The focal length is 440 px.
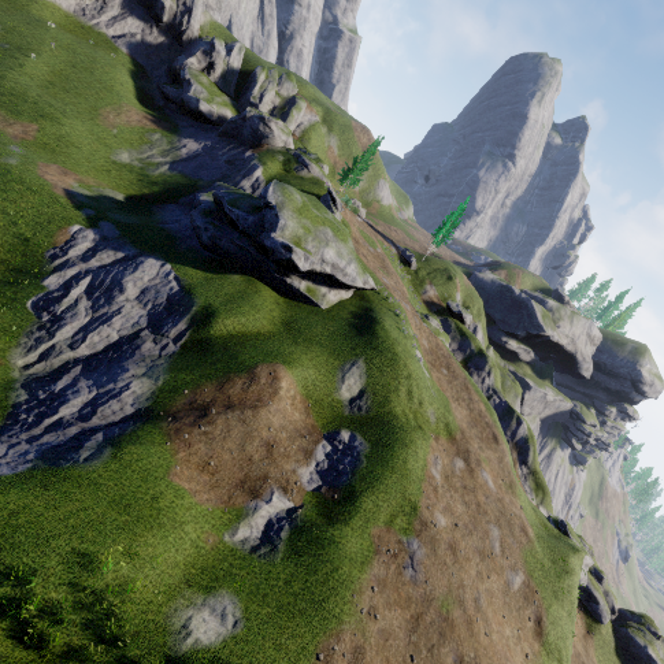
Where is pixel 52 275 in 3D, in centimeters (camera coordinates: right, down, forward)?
(-1942, -384, 3119)

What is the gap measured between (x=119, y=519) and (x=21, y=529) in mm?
3188

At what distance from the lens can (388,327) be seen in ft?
118

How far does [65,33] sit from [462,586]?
229 ft

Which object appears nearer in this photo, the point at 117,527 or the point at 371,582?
the point at 117,527

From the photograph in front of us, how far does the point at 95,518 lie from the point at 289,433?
38.1ft

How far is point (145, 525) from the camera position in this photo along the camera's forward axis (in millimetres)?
17582

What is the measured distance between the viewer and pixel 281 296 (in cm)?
3671

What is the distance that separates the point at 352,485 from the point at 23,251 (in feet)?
92.9

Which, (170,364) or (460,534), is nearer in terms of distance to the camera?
(460,534)

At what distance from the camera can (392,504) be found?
2438cm

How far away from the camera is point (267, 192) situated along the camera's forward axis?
113ft

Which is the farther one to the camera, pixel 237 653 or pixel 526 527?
pixel 526 527

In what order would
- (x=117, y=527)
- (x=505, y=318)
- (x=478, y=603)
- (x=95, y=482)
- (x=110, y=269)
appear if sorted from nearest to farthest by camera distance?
(x=117, y=527)
(x=95, y=482)
(x=478, y=603)
(x=110, y=269)
(x=505, y=318)

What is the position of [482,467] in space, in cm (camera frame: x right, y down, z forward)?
(1153, 1039, 3274)

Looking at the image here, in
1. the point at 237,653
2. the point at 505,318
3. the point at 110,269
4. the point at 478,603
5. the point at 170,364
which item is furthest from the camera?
the point at 505,318

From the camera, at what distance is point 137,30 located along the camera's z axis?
201 feet

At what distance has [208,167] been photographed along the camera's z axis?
50.7 metres

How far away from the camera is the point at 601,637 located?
38586mm

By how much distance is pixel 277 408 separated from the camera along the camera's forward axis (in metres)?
27.0

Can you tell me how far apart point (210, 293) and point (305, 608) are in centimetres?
2193

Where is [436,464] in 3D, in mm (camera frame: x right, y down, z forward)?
(7207, 9196, 29637)

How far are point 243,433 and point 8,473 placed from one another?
10.6m
